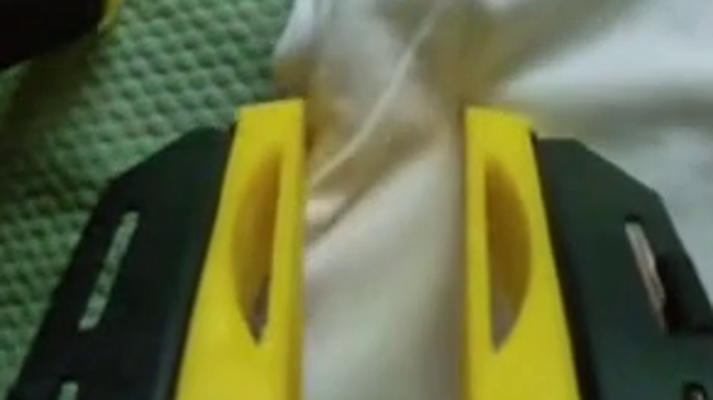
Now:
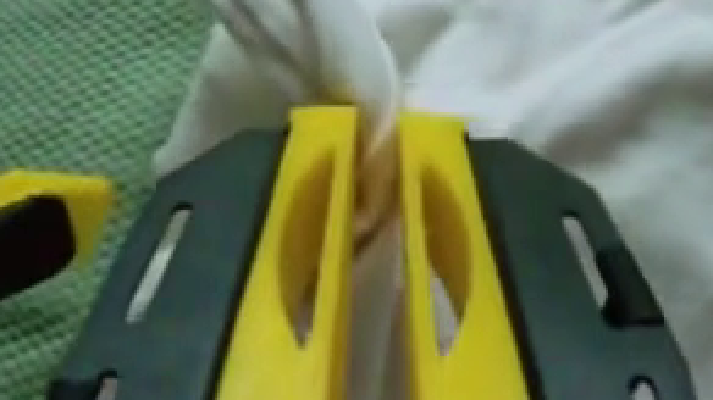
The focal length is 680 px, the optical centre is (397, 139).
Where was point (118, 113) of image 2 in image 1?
out of view
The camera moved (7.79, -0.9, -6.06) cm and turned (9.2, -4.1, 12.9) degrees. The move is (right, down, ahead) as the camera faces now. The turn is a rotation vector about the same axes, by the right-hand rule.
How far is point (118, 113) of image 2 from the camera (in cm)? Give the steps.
Same point in image 1: out of view, so can't triangulate
Depth ≈ 29.0 cm
